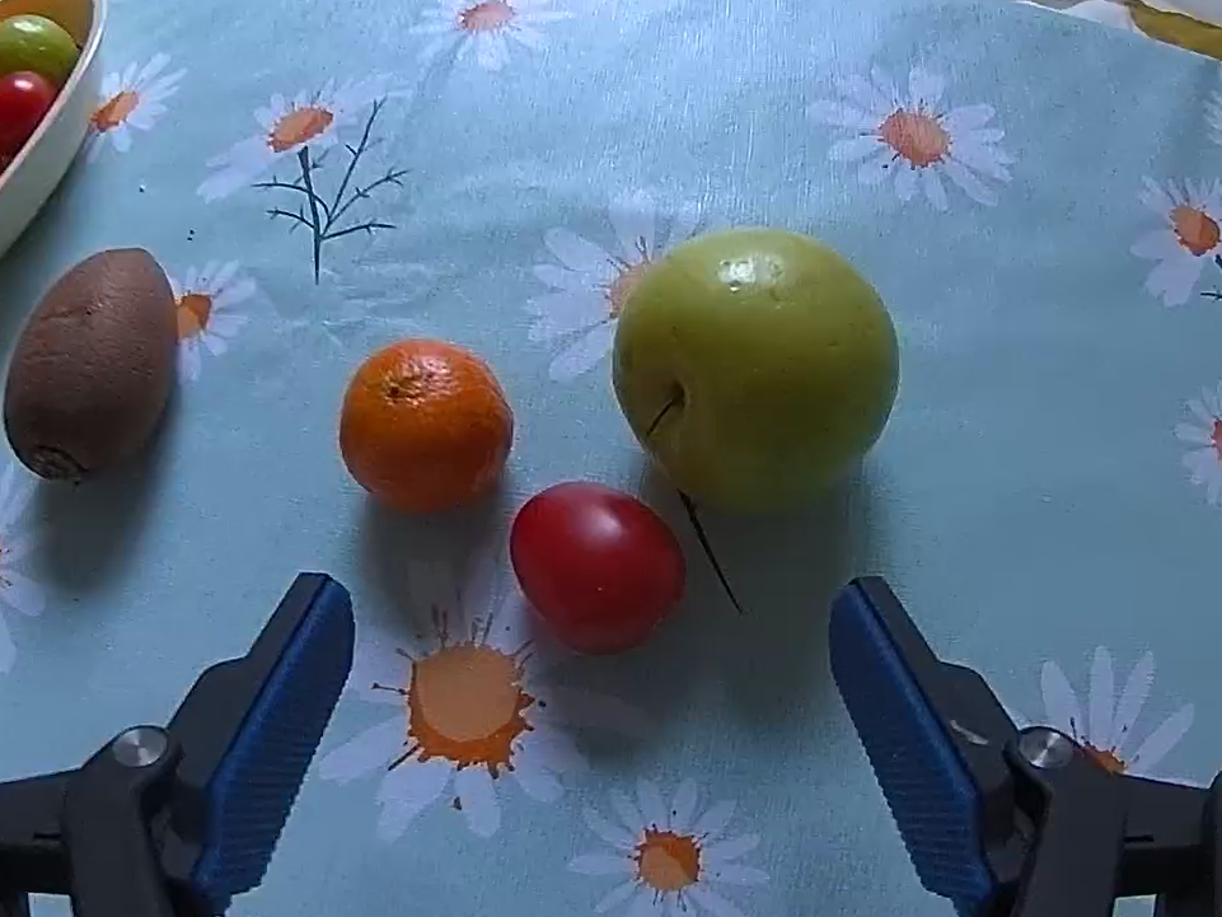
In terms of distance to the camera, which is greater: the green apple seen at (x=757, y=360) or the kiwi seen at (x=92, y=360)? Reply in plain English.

In this photo, of the green apple seen at (x=757, y=360) and the kiwi seen at (x=92, y=360), the more distant one is the kiwi.

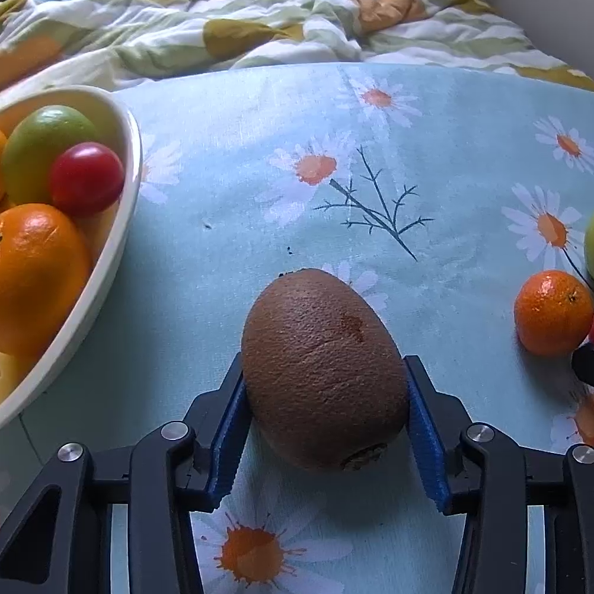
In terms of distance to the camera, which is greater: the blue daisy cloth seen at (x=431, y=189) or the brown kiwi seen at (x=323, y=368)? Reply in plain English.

In this photo, of the blue daisy cloth seen at (x=431, y=189) and the brown kiwi seen at (x=323, y=368), the more distant one is the blue daisy cloth.

